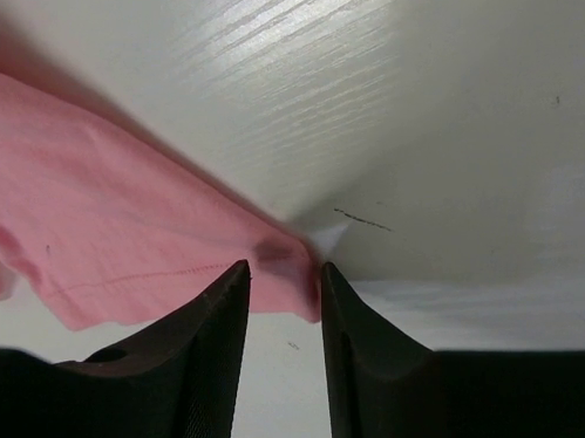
Determine the additional camera distance of the spot at pixel x=11, y=285 over the spot at pixel x=563, y=88. I need it in mm.
Answer:
158mm
Determine the additional camera distance of the spot at pixel x=223, y=127 over the spot at pixel x=584, y=31. I need it in mm.
Answer:
47mm
Determine the additional camera distance of the spot at pixel x=423, y=206 over the spot at pixel x=571, y=76. I need it in mm.
Answer:
30mm
Please report the distance between the lens and the spot at pixel x=385, y=14. I need it in mm.
Answer:
97mm
What's the distance between the spot at pixel x=385, y=14 and the spot at pixel x=584, y=31? I need it in mm.
Answer:
39mm
How far does the spot at pixel x=563, y=88 sit from the spot at pixel x=571, y=76? I need it in mm.
Answer:
3mm
